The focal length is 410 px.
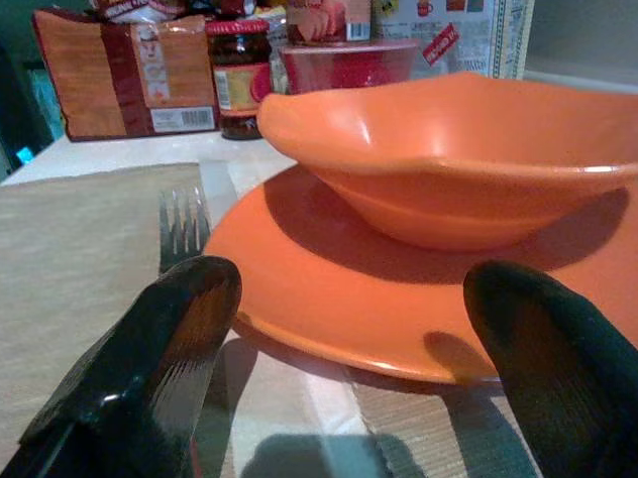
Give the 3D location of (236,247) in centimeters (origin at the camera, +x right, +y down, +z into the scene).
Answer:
(-3.6, 0.4, 17.8)

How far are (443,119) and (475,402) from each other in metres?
0.186

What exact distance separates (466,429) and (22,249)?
226 millimetres

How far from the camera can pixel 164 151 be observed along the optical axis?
388 mm

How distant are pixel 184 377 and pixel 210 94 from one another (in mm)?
401

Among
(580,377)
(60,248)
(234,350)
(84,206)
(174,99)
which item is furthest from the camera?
(174,99)

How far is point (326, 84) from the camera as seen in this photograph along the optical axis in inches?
13.60

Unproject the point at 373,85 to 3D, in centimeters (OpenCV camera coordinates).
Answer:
(4.5, -12.9, 34.1)

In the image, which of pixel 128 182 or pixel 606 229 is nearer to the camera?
pixel 606 229

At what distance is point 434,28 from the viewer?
0.395m

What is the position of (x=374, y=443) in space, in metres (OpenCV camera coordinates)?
(0.015, 0.055, 0.109)

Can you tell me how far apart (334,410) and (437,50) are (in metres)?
0.389

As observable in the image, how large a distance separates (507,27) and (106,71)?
0.387m

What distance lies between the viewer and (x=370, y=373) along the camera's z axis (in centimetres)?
12.7

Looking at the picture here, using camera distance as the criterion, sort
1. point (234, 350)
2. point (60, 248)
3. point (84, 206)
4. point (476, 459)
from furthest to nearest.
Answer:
1. point (84, 206)
2. point (60, 248)
3. point (234, 350)
4. point (476, 459)

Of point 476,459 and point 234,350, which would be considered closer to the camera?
point 476,459

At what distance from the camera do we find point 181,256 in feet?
0.642

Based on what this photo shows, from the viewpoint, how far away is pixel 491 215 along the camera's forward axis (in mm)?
138

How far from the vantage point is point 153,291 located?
0.076 meters

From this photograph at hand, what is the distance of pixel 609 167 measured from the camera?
109 millimetres

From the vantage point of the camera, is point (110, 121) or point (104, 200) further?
point (110, 121)

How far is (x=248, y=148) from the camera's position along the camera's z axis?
0.384 metres

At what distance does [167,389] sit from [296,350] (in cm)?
7.6
